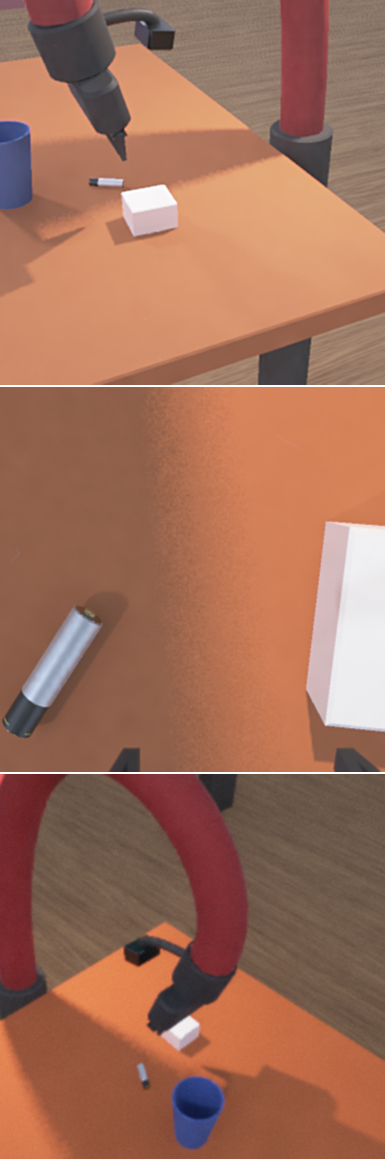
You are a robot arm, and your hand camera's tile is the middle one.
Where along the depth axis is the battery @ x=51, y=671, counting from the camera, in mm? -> About 181 mm
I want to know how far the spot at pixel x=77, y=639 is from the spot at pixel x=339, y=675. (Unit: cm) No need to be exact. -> About 8 cm
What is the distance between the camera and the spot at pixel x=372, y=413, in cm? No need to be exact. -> About 18 cm
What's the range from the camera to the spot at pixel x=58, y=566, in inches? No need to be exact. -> About 7 in
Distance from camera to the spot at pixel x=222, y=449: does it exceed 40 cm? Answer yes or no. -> No
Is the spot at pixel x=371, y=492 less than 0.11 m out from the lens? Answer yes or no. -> No
